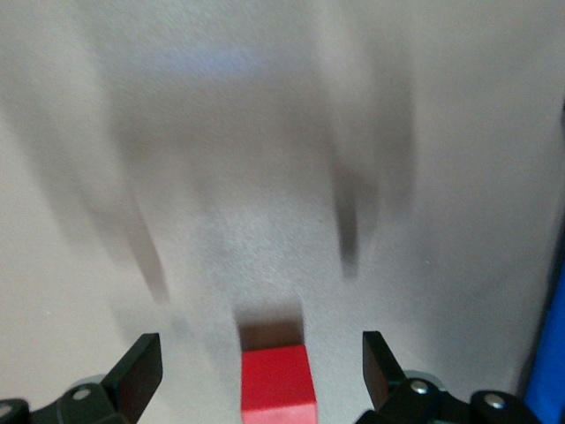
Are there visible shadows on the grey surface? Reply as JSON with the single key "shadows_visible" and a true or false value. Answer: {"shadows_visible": true}
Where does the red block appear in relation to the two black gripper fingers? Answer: The red block appears between the two black gripper fingers.
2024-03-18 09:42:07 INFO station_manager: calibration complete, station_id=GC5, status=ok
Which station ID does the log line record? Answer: The log line records the station ID GC5.
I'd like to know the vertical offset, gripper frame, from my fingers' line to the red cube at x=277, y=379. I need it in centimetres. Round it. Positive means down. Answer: 2
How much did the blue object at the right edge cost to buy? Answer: The photo can't tell us what the blue object cost.
